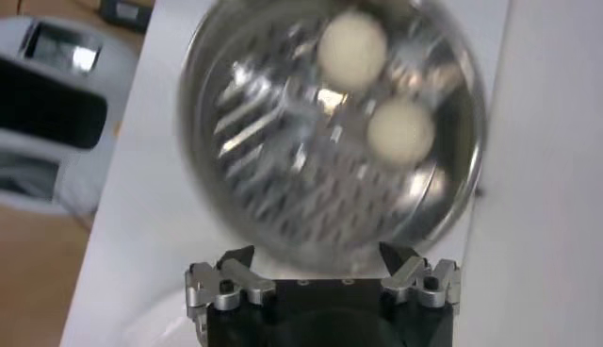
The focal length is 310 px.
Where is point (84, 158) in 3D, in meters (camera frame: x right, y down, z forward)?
(-0.645, -0.060, 0.904)

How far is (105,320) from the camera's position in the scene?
1.427 ft

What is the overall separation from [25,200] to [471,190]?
1.14 meters

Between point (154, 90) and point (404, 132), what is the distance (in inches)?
14.42

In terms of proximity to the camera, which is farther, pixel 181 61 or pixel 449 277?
pixel 181 61

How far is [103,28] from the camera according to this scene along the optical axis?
3.673 feet

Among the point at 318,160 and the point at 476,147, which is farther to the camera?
the point at 318,160

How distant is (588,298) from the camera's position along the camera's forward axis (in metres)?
0.58

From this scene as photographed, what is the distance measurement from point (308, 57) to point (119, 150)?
307mm

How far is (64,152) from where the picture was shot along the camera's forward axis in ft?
2.94

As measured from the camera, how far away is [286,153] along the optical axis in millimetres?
343

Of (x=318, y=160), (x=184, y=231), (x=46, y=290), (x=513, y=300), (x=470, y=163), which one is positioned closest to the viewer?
(x=470, y=163)

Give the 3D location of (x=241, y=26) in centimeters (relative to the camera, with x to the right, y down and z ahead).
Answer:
(-6.6, -16.3, 33.0)

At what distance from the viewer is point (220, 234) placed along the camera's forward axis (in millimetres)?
470

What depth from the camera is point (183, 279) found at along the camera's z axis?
0.46 metres

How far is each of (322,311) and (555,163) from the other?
2.118ft

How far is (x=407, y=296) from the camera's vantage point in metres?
0.15

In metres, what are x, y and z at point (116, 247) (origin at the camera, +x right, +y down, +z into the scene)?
(-0.269, 0.098, 0.442)

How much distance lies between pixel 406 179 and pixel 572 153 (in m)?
0.46

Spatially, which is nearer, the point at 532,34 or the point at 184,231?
the point at 184,231

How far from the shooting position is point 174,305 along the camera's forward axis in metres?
0.43

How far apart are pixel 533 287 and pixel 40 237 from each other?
147.6cm

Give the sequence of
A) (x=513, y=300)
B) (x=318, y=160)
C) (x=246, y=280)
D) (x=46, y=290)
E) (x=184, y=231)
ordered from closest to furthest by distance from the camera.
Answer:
(x=246, y=280)
(x=318, y=160)
(x=184, y=231)
(x=513, y=300)
(x=46, y=290)
